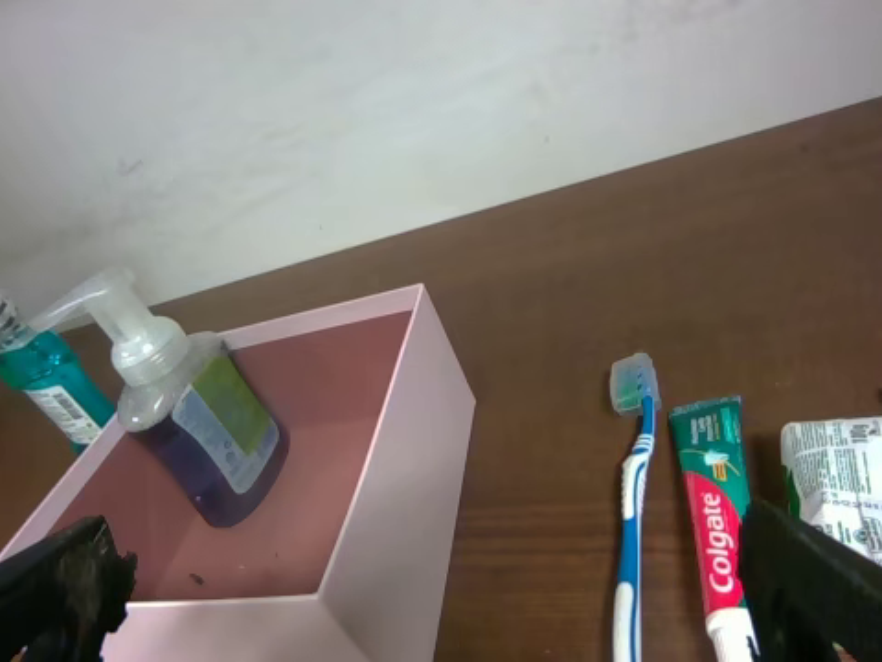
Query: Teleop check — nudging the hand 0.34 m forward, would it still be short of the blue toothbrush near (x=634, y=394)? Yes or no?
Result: no
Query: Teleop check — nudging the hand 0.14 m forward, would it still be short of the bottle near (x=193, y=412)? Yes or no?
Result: yes
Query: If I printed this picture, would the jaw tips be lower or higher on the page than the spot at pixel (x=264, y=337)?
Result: lower
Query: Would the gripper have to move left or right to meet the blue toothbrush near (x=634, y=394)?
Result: right
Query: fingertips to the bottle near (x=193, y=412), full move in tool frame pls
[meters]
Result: left: 0.122 m, then down: 0.116 m, then forward: 0.220 m
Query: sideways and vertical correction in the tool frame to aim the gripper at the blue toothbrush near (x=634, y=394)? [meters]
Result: right: 0.123 m, then down: 0.093 m
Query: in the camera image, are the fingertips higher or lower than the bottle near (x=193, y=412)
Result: lower
